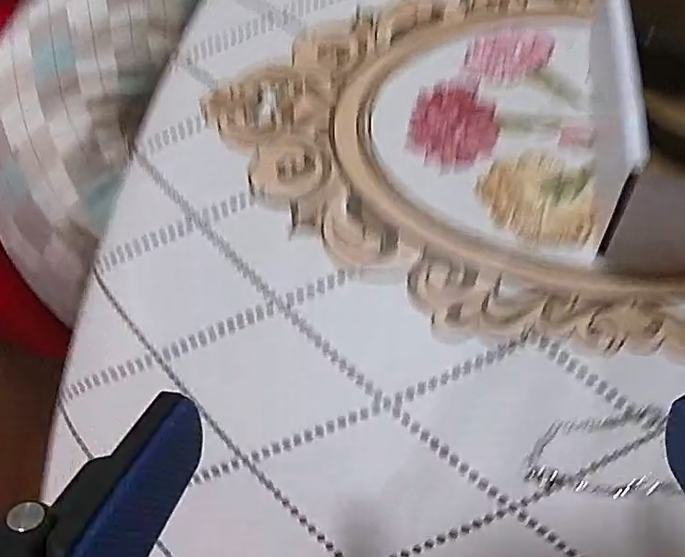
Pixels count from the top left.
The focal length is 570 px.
Camera distance of pixel 186,447 (m)?

about 0.107 m

Would you say pixel 602,69 or pixel 269,23 is farther from the camera?

pixel 269,23

Which of pixel 483,515 and pixel 414,261 is at the greater distance from the camera?

pixel 414,261

Could you tell me how far apart pixel 602,69 and pixel 586,417 really are (m)?

about 0.144 m

camera to pixel 586,417 distance pls
Answer in m.

about 0.197 m

Could you estimate how far pixel 453,8 is from the camera (m)?

about 0.286 m

Compute the norm of the vector from pixel 269,23 to pixel 483,515. Answer in m.

about 0.283 m

